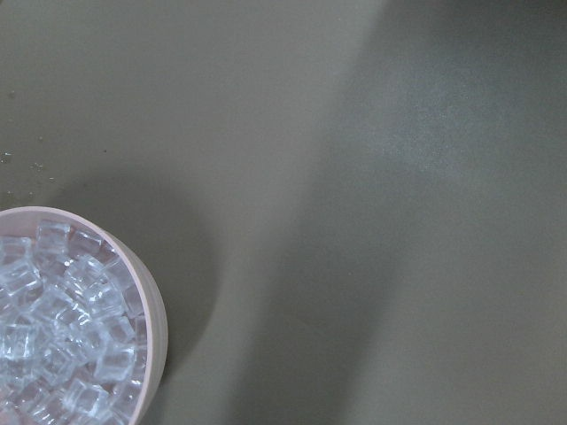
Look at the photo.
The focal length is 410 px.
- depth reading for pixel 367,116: 0.368m
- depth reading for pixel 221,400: 0.349m
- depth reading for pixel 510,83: 0.352m
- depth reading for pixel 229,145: 0.385m
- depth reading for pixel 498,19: 0.362m
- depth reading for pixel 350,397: 0.333m
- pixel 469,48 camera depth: 0.362m
